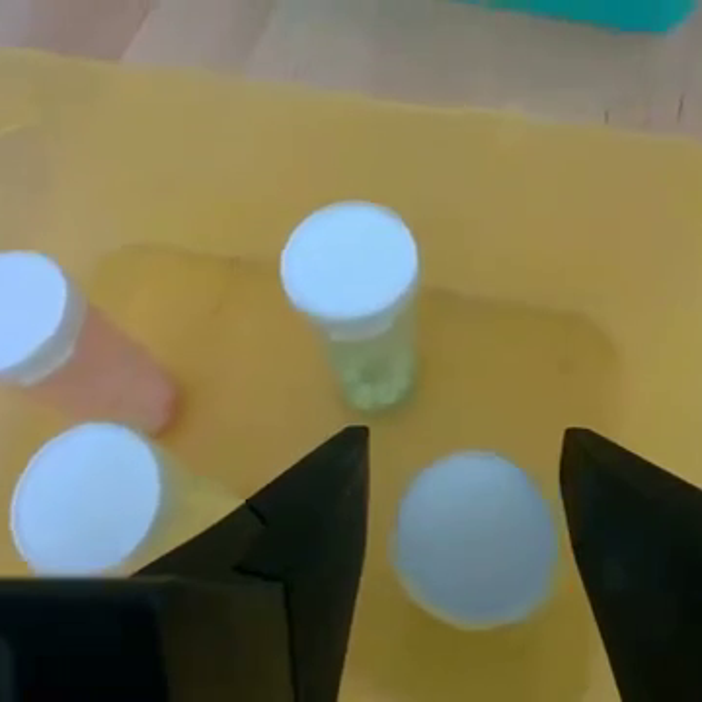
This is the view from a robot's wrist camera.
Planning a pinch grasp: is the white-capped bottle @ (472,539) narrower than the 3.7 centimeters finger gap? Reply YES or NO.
YES

